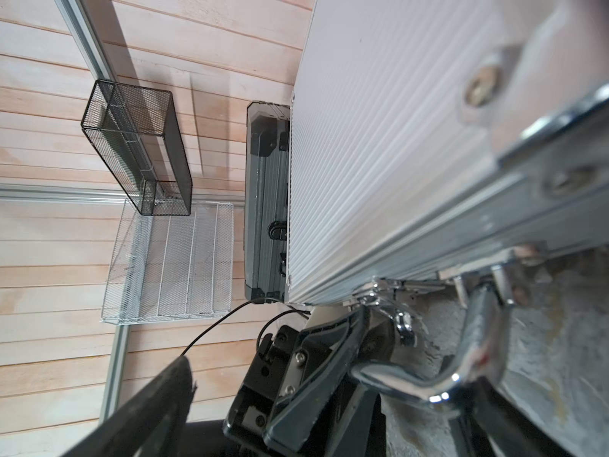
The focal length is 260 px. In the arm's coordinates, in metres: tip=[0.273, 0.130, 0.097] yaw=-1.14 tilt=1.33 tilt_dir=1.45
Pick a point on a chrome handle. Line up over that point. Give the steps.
Chrome handle: at (442, 380)
Where the gripper would land: (501, 346)
Gap right in the picture ≈ 0.027 m, ignoring height (the point only appears left of the landing spot because of the viewpoint)
Gap up in the picture ≈ 0.005 m, ignoring height (the point only appears below the landing spot because of the viewpoint)
Picture right, in the arm's axes = (cos(yaw), sin(yaw)) = (cos(-1.14), sin(-1.14)) = (0.418, -0.909)
Picture up, in the arm's axes = (-sin(yaw), cos(yaw)) = (0.909, 0.418)
Move = gap right × picture right + gap up × picture up = 0.027 × (0.418, -0.909) + 0.005 × (0.909, 0.418) = (0.016, -0.022) m
New position = tip + move = (0.273, 0.130) + (0.016, -0.022) = (0.289, 0.108) m
Length of the move = √(0.016² + (-0.022)²) = 0.027 m
Lined up already (within 0.02 m)? 0.027 ≥ 0.02, so no
